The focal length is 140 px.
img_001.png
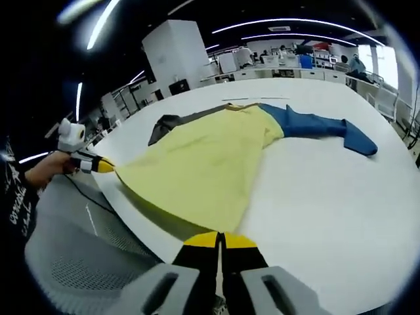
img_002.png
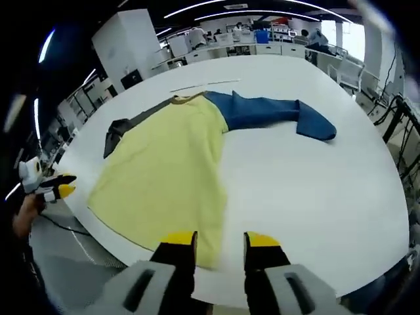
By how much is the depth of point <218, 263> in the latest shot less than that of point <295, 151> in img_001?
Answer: 79 millimetres
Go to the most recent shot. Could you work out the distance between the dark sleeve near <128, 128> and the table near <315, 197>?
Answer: 511 millimetres
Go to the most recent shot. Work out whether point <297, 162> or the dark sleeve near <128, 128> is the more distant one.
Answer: the dark sleeve near <128, 128>
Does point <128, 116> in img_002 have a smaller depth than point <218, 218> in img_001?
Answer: no
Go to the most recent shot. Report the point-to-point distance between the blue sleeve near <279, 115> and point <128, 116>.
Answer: 554 millimetres
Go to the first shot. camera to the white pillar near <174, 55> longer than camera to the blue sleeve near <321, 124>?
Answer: yes
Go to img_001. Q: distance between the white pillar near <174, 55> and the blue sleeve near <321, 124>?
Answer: 3122 millimetres
